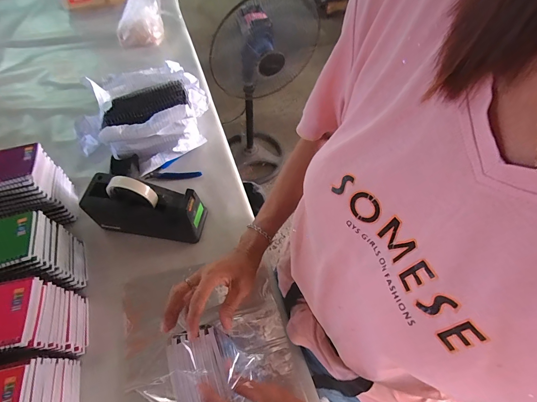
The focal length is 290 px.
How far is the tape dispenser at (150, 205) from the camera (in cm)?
52.2
